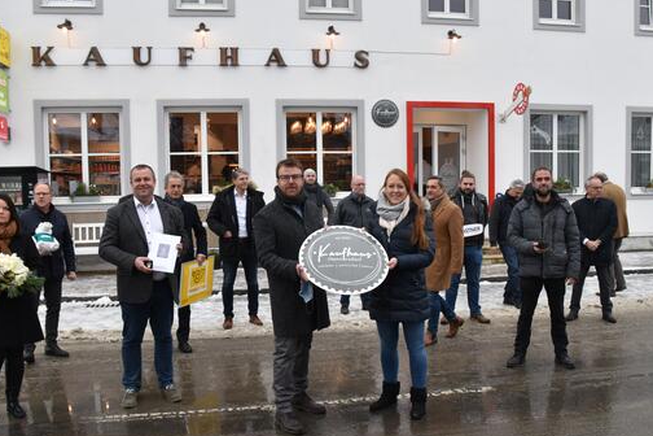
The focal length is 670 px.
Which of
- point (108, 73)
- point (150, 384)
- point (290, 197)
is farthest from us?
point (108, 73)

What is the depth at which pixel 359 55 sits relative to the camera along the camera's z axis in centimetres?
1443

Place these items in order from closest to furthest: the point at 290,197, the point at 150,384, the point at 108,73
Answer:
the point at 290,197 < the point at 150,384 < the point at 108,73

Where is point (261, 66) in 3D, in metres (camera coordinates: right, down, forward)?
(-1.38, -3.19, 14.18)

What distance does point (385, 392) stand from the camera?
545 cm

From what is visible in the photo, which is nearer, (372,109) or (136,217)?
(136,217)

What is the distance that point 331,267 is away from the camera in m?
4.90

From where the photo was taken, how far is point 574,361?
6955mm

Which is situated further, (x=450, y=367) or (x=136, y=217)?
(x=450, y=367)

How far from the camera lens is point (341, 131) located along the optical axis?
48.5ft

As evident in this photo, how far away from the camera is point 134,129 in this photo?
1394 centimetres

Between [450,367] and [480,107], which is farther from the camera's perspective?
[480,107]

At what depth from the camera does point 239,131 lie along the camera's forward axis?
47.2 feet

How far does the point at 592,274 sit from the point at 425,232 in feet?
27.9

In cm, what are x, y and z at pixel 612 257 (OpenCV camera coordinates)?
(410, 57, 949)

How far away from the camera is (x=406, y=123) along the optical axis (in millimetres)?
14767

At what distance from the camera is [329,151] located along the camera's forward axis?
48.4ft

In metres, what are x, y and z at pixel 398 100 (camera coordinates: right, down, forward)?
(1.59, -2.58, 14.70)

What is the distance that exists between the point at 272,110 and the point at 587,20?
7852mm

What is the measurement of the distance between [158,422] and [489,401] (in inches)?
108

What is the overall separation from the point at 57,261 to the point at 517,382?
5037 millimetres

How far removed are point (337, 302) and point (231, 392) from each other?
432 cm

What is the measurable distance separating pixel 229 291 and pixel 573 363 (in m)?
4.28
